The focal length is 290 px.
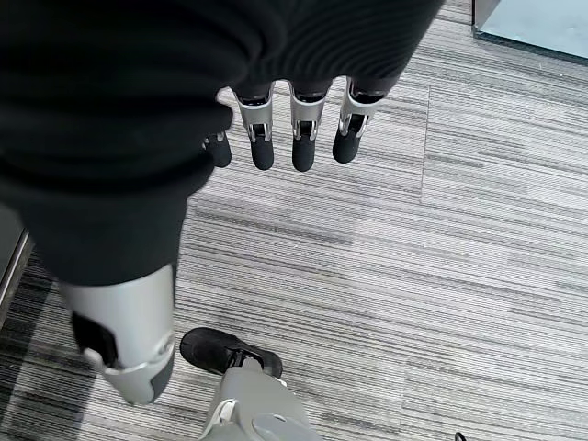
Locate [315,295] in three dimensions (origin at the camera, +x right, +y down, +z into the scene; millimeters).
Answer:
(67, 115, 542)

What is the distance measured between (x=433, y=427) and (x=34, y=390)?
2.210 ft

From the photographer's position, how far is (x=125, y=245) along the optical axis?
60mm

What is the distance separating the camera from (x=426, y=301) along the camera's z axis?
548 millimetres

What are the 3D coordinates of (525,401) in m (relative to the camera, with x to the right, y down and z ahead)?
(0.438, 0.299, 0.510)

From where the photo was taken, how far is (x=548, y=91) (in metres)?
0.667

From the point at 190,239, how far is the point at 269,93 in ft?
1.549

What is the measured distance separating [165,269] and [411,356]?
1.850 feet

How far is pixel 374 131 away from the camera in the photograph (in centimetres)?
63.2

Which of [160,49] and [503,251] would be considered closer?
[160,49]

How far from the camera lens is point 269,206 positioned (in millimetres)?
580

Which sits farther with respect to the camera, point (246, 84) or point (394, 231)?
point (394, 231)

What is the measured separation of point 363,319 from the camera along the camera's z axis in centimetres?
53.6

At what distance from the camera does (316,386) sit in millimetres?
506

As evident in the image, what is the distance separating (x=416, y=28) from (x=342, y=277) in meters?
0.513

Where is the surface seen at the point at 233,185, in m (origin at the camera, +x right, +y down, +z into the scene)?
(-0.094, -0.100, 0.586)

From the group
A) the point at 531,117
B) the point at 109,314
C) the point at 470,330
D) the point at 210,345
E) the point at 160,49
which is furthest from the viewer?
the point at 531,117

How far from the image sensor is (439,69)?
0.674 meters

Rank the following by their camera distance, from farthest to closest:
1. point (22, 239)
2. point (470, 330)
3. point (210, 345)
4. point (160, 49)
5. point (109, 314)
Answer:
point (470, 330)
point (210, 345)
point (22, 239)
point (109, 314)
point (160, 49)

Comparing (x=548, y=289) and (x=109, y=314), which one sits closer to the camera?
(x=109, y=314)

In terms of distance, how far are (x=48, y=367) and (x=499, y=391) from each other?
0.782 meters

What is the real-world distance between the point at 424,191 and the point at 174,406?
0.617 metres

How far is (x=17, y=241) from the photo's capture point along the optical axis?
1.039 ft
